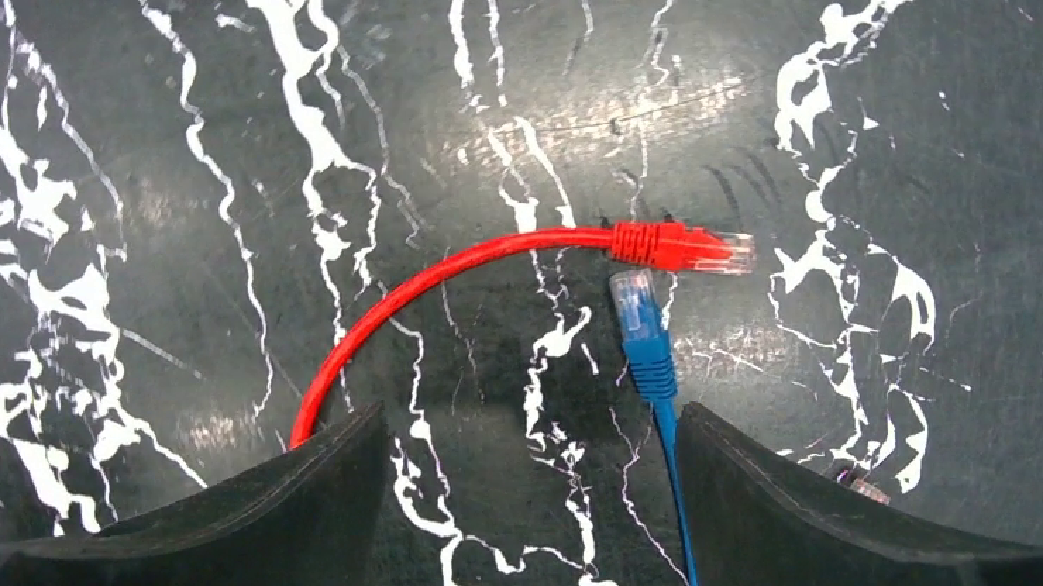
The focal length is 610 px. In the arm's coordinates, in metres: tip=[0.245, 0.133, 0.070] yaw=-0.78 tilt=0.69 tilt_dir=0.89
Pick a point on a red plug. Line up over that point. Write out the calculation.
Red plug: at (664, 247)
Going straight down, the gripper lands at: (527, 360)
Offset right in the image ≈ 0.043 m
Offset up in the image ≈ 0.038 m
Image right, in the arm's axes = (cos(yaw), sin(yaw)) = (cos(-0.78), sin(-0.78)) = (0.711, -0.703)
Image up, in the arm's axes = (-sin(yaw), cos(yaw)) = (0.703, 0.711)
Move = offset right · image right + offset up · image up = 0.043 · (0.711, -0.703) + 0.038 · (0.703, 0.711) = (0.057, -0.003) m
Target = tip + move = (0.245, 0.133) + (0.057, -0.003) = (0.302, 0.130) m
Length of the move = √(0.057² + (-0.003)²) = 0.057 m
Lined up before the move (within 0.02 m)? 0.057 ≥ 0.02, so no
